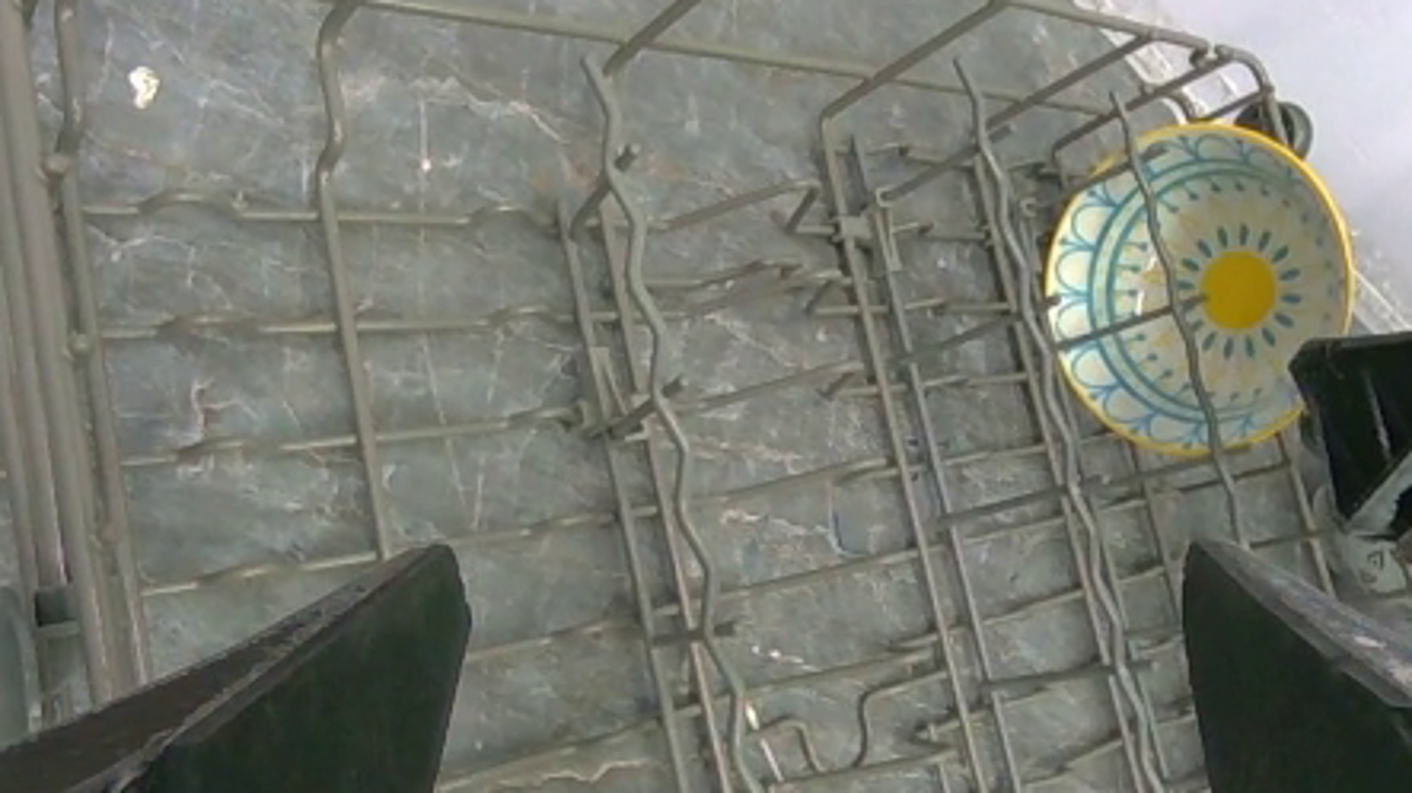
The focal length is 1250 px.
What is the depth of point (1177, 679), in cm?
51.1
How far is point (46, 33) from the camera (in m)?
0.287
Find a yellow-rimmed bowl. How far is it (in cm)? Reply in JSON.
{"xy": [1251, 227], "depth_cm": 48.7}
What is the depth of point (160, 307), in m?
0.287
